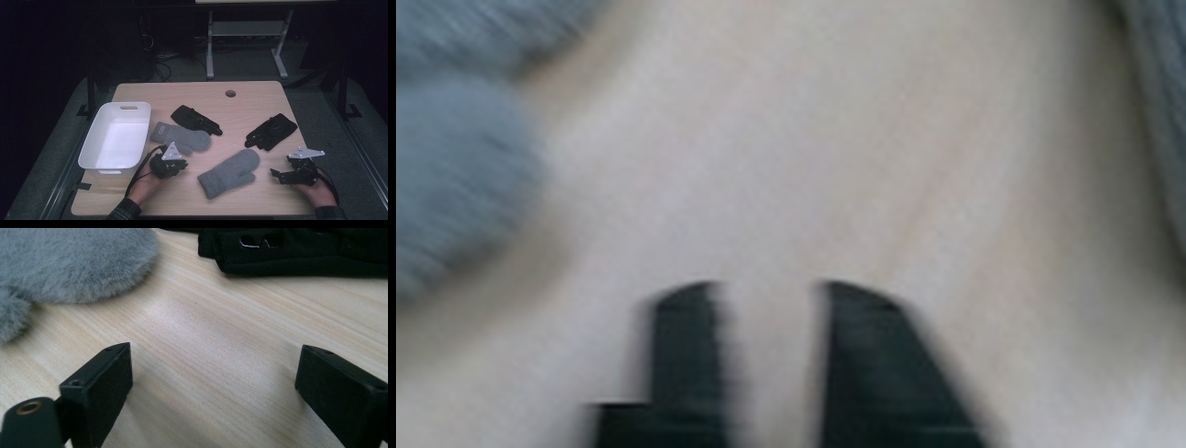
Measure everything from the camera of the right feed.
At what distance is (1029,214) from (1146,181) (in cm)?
2.2

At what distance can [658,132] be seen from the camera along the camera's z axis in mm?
155

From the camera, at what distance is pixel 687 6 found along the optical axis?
17.0 centimetres

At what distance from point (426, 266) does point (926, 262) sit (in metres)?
0.08

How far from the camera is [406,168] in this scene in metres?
0.13

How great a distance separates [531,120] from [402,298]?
0.118ft

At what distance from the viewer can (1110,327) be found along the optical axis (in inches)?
5.61

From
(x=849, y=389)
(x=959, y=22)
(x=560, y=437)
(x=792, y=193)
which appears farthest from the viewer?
(x=959, y=22)

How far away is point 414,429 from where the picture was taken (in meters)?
0.13

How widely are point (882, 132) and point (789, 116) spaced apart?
1.7cm

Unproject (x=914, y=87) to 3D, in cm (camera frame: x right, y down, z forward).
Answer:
(2.1, -2.4, 16.4)

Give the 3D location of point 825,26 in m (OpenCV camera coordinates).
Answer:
(0.006, -0.036, 0.170)

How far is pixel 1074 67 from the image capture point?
16.8 cm

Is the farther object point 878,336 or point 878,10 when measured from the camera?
point 878,10

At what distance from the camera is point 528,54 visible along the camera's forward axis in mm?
156

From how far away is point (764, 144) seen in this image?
0.16 meters

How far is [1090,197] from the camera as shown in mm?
154

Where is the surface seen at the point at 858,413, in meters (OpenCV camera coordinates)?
(0.006, 0.019, 0.087)

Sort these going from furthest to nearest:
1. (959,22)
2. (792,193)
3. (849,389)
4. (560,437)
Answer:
(959,22) > (792,193) > (560,437) > (849,389)

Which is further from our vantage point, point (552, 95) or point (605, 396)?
point (552, 95)

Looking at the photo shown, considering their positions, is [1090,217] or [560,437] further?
[1090,217]

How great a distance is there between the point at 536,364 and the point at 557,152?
0.04m

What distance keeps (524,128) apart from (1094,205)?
0.09 metres
